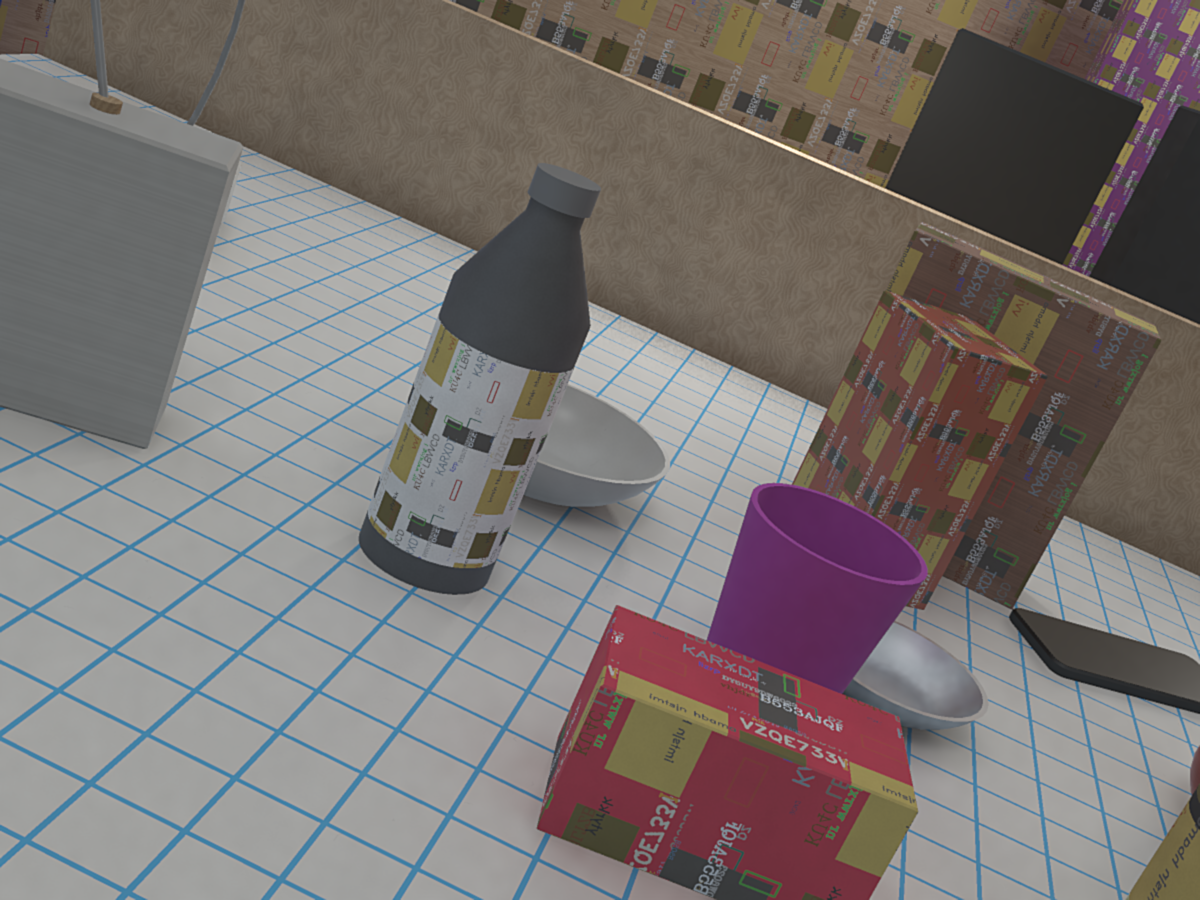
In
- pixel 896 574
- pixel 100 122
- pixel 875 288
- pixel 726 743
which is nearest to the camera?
pixel 726 743

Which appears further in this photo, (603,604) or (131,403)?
(603,604)

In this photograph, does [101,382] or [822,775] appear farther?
[101,382]

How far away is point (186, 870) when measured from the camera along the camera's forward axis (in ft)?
1.480

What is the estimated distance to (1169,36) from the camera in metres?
3.075

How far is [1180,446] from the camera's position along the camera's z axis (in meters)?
1.191

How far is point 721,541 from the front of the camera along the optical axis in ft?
2.833

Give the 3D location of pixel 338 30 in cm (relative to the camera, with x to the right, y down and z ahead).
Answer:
(-22.8, -36.6, 125.5)

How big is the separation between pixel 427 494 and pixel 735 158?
25.31 inches

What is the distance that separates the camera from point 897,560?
675 mm

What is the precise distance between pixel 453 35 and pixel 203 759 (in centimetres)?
86.6

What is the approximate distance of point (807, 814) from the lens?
524 mm

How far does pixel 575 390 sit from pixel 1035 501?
305 mm

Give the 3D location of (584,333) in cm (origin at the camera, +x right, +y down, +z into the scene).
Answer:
(-0.7, -5.2, 64.7)

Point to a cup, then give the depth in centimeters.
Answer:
[810, 592], 62.1 centimeters

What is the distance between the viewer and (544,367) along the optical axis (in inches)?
25.09

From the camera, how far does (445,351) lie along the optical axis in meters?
0.640

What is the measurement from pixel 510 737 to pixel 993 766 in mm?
279

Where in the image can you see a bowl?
(918, 682)
